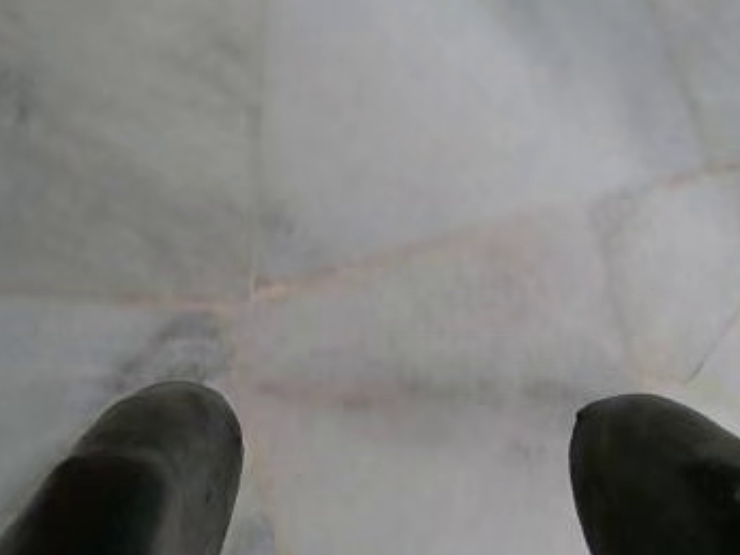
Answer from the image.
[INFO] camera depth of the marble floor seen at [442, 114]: 69.2 centimeters
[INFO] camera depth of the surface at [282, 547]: 64.4 centimeters
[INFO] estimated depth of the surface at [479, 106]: 69.6 centimeters
